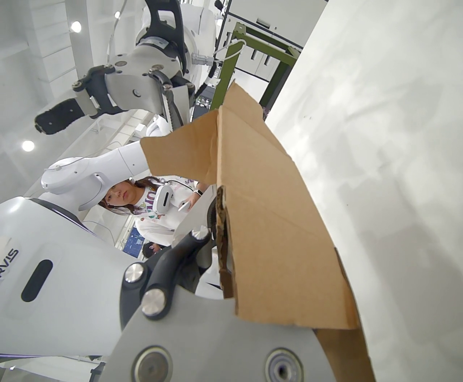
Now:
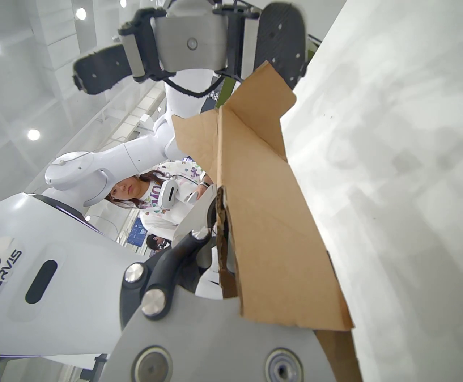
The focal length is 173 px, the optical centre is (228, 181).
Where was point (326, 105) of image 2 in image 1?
[306, 107]
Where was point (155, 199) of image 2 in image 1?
[150, 205]
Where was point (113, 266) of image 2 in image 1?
[107, 266]
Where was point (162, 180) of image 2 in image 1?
[157, 185]
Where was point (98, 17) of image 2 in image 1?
[93, 29]
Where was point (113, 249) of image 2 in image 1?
[110, 251]
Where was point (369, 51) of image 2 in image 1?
[341, 56]
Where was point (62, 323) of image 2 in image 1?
[56, 322]
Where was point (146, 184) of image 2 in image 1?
[141, 190]
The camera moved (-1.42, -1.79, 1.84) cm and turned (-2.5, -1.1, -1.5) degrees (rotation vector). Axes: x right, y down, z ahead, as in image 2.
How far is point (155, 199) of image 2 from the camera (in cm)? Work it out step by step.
In image 1: (150, 205)
Lens distortion: small
Without the rotation = (150, 205) rotated by (2.5, 1.1, 1.5) degrees = (154, 195)
Disparity in y = 195 - 199 = -4 px, too small to triangulate
Depth by eye ≈ 87.9 cm
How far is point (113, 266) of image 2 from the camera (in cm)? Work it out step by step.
In image 1: (107, 266)
Lens distortion: too large to triangulate
Depth by eye ≈ 34.9 cm
